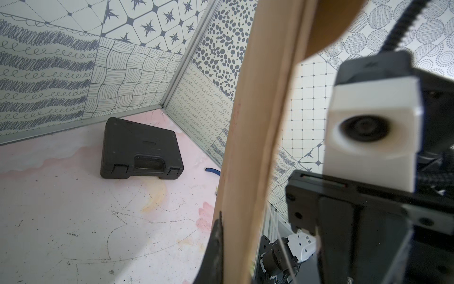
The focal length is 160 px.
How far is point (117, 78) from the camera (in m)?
0.537
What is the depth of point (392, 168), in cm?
9.5
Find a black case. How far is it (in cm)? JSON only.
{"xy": [140, 149], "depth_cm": 49.6}
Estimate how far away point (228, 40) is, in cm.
69.5
